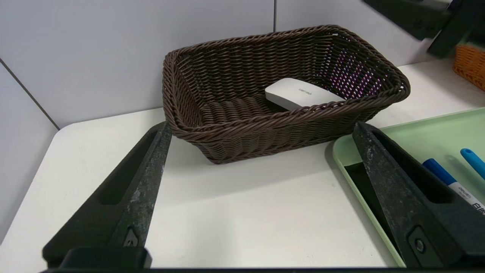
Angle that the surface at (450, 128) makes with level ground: 1 degree
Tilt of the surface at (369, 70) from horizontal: 79 degrees
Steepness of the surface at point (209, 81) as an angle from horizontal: 80 degrees
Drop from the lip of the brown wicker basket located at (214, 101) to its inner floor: 9.5 cm
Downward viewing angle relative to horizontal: 46 degrees
